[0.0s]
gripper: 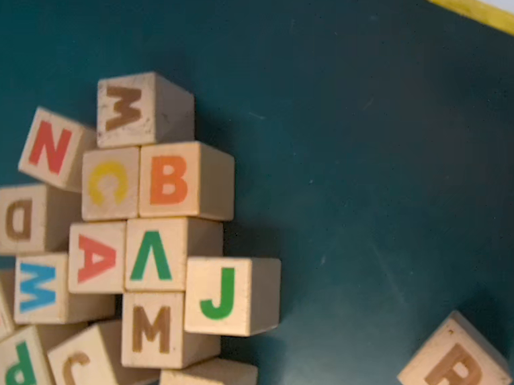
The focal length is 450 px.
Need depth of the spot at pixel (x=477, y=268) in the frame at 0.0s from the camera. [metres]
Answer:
0.176
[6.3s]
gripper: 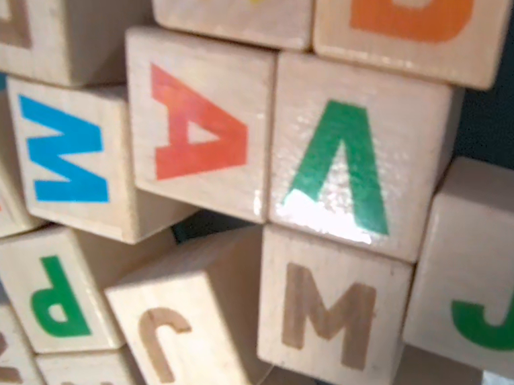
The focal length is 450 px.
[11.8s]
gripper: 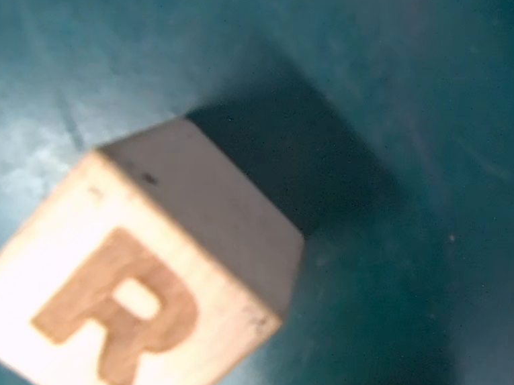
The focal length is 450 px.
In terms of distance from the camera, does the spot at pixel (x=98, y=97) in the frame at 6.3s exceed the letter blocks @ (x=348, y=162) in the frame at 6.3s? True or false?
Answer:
True.
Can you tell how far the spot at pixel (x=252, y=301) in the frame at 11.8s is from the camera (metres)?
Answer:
0.060
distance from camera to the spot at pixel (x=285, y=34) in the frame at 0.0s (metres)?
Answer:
0.237
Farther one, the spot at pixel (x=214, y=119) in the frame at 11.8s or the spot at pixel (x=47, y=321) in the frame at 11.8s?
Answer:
spot at pixel (x=214, y=119) in the frame at 11.8s
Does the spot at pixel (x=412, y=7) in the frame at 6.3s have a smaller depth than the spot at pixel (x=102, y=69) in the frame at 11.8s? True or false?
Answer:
True.
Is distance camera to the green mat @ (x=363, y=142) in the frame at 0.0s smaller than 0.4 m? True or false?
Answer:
True.
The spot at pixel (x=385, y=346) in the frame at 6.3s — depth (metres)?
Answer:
0.081
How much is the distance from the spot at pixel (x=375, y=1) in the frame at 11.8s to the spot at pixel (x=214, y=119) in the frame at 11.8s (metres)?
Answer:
0.033
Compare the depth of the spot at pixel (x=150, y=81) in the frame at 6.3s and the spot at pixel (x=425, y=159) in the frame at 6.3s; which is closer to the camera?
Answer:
spot at pixel (x=425, y=159) in the frame at 6.3s
